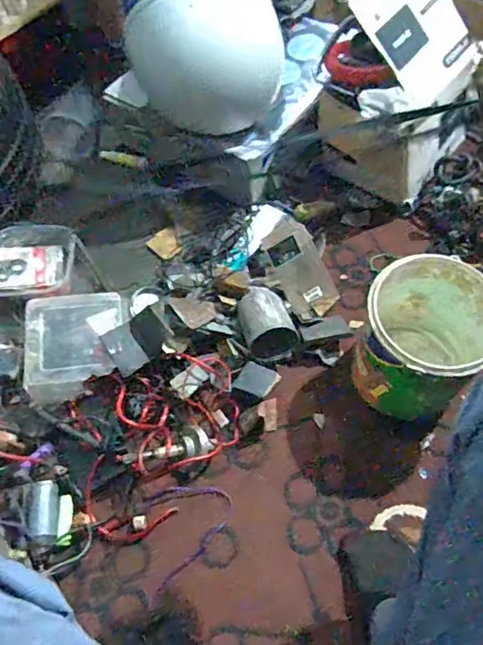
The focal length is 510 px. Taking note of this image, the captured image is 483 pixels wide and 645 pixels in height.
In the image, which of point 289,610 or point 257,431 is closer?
point 289,610

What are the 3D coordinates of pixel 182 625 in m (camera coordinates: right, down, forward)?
(-0.075, 0.389, 0.665)

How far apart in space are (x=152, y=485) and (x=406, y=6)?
32.98 inches

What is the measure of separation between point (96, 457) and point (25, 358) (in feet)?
0.609

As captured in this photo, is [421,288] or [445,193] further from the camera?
[445,193]

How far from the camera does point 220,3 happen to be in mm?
811

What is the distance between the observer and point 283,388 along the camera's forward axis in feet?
2.657

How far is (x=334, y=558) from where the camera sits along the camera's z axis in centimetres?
68.8

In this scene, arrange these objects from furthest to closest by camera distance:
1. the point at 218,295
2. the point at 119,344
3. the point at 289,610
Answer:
the point at 218,295, the point at 119,344, the point at 289,610

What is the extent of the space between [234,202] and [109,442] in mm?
483

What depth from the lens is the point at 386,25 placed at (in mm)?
790

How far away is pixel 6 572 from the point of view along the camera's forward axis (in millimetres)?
380

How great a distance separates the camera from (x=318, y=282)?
858mm

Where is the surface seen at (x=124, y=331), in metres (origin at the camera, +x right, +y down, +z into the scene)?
(-0.172, 0.014, 0.770)

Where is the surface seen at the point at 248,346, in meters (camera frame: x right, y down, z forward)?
(0.011, 0.037, 0.797)

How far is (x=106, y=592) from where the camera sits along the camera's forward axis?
674 mm

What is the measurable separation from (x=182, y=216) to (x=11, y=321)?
35.3 centimetres

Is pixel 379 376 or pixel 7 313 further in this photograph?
pixel 7 313

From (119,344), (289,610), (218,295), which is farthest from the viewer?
(218,295)

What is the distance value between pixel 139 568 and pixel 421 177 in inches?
30.77

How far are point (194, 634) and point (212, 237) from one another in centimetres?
60.8

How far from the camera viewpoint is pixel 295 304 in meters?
0.882

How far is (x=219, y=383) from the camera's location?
2.551 feet
